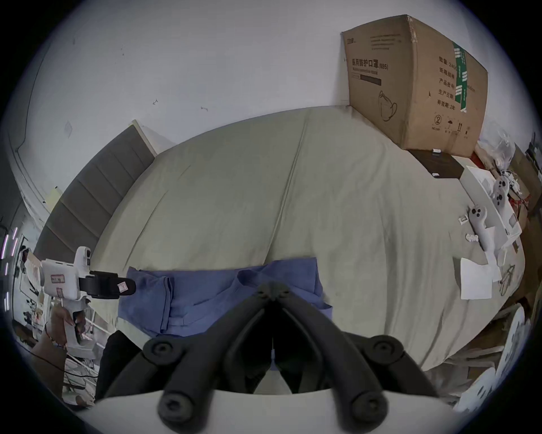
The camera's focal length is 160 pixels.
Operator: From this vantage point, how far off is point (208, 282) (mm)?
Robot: Roughly 275mm.
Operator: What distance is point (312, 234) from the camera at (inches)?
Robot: Roughly 11.7in.
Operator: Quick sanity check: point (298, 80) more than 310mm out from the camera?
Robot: Yes.
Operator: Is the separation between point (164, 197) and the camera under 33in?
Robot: Yes.
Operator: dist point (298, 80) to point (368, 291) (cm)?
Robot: Roughly 103.7cm.
